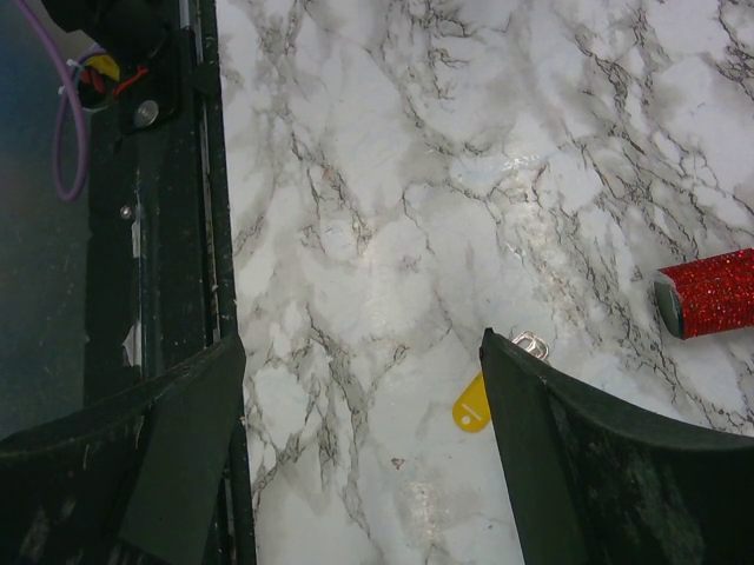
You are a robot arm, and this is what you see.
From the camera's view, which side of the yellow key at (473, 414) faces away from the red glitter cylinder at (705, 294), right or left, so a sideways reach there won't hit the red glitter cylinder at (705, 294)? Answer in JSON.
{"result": "left"}
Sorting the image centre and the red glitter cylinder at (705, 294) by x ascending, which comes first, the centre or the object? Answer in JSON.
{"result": "the centre"}
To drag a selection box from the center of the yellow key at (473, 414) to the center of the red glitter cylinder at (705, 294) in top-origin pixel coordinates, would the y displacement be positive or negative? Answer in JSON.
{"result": "negative"}
